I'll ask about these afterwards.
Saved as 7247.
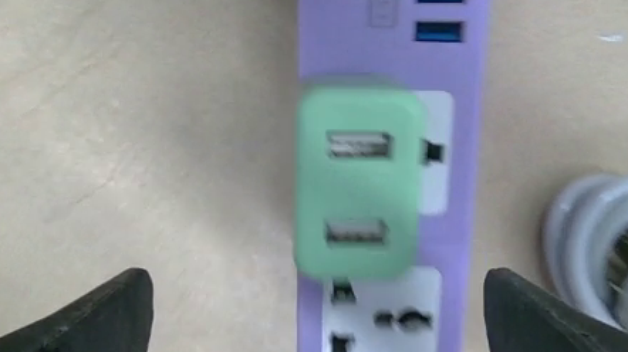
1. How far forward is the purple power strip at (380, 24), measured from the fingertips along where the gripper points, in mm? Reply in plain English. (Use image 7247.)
Roughly 54mm.
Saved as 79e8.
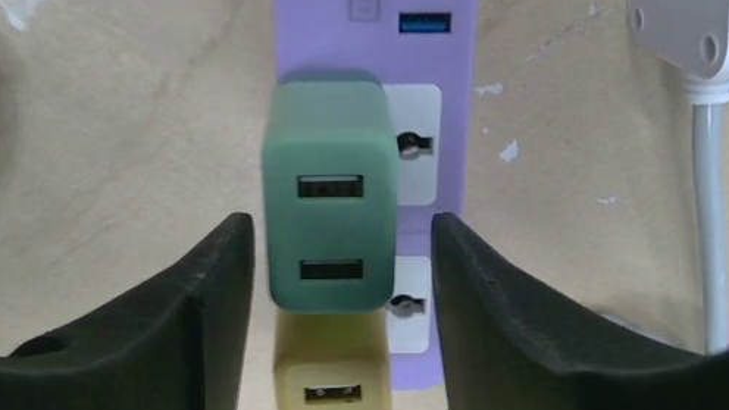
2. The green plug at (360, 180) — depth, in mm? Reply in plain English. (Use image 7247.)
The depth is 129mm.
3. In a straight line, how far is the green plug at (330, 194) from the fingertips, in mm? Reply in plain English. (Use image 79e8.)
Roughly 31mm.
